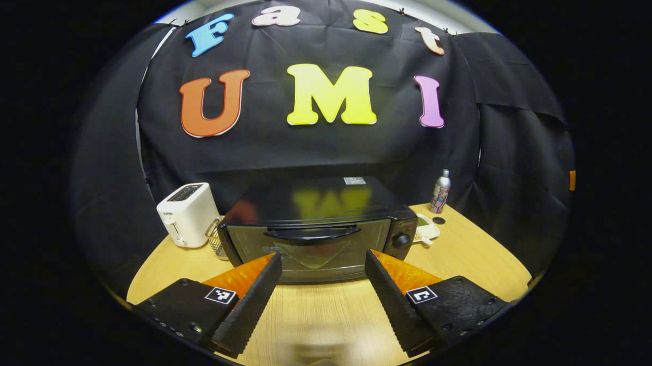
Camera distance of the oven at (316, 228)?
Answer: Around 0.217 m
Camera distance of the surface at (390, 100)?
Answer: Around 0.567 m
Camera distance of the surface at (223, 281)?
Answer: Around 0.081 m
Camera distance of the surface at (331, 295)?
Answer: Around 0.261 m
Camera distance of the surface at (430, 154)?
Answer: Around 0.663 m
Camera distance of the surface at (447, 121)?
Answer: Around 0.625 m
